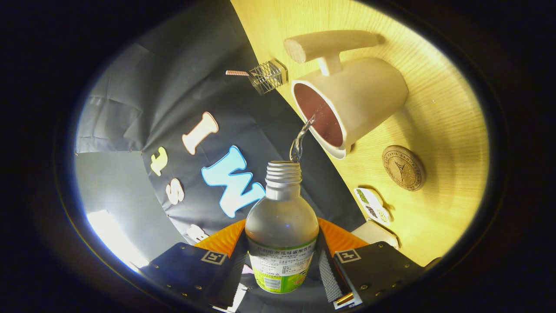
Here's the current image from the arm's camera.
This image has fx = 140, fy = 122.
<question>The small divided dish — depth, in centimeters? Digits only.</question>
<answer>Can't see any small divided dish.</answer>
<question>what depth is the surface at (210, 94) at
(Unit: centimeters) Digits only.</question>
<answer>68.4</answer>
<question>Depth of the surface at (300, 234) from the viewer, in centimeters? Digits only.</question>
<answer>9.2</answer>
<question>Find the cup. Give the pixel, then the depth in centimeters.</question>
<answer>(347, 102), 8.3cm</answer>
